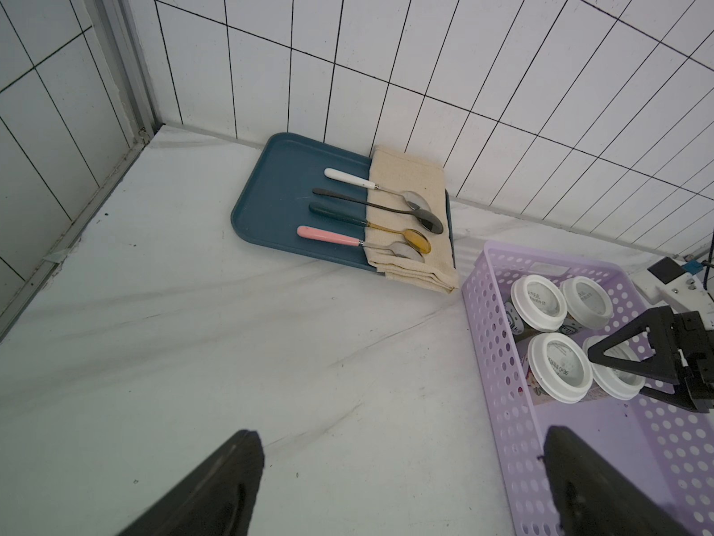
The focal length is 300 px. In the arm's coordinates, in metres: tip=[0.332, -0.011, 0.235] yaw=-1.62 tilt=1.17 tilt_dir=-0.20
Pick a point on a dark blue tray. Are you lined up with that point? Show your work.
Dark blue tray: at (270, 211)
Going straight down, the gripper lands at: (306, 492)
Error right in the image ≈ -0.100 m
Error up in the image ≈ 0.294 m
Image right, in the arm's axes = (cos(yaw), sin(yaw)) = (cos(-1.62), sin(-1.62)) = (-0.049, -0.999)
Image up, in the arm's axes = (-sin(yaw), cos(yaw)) = (0.999, -0.049)
Move = error right · image right + error up · image up = -0.100 · (-0.049, -0.999) + 0.294 · (0.999, -0.049) = (0.299, 0.085) m
Goal = tip + move = (0.332, -0.011) + (0.299, 0.085) = (0.631, 0.074) m
Distance to move = √(0.299² + 0.085²) = 0.311 m
Lined up (within 0.02 m)? 0.311 ≥ 0.02, so no
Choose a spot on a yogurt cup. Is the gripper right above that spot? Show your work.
Yogurt cup: at (535, 307)
Going straight down, the gripper lands at: (306, 492)
Error right in the image ≈ 0.225 m
Error up in the image ≈ 0.166 m
Image right, in the arm's axes = (cos(yaw), sin(yaw)) = (cos(-1.62), sin(-1.62)) = (-0.049, -0.999)
Image up, in the arm's axes = (-sin(yaw), cos(yaw)) = (0.999, -0.049)
Move = error right · image right + error up · image up = 0.225 · (-0.049, -0.999) + 0.166 · (0.999, -0.049) = (0.155, -0.233) m
Goal = tip + move = (0.332, -0.011) + (0.155, -0.233) = (0.487, -0.244) m
Distance to move = √(0.155² + (-0.233)²) = 0.280 m
Lined up (within 0.02 m)? 0.280 ≥ 0.02, so no
